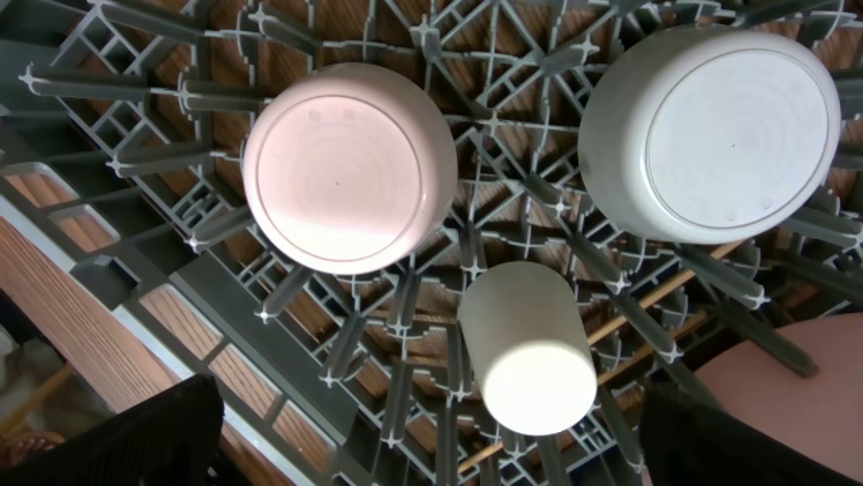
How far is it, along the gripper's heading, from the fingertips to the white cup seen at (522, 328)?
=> 0.106 meters.
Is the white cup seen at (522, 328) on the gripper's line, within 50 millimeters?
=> No.
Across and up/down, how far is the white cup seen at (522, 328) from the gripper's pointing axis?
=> Right 0.045 meters, then down 0.061 meters.
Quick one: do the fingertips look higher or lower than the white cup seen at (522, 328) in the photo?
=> Lower.
